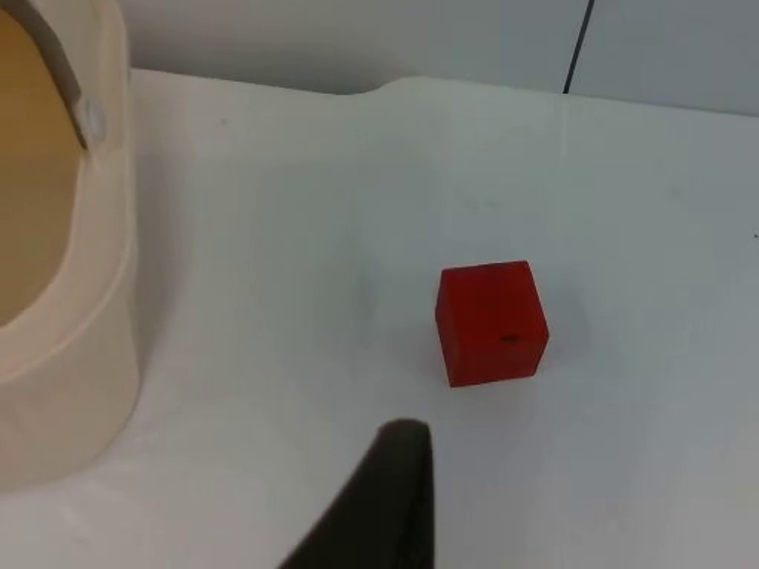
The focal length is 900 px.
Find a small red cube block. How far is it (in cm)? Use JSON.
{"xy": [490, 317], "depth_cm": 48.1}
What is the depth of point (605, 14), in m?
0.596
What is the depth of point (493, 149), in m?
0.624
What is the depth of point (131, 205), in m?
0.398
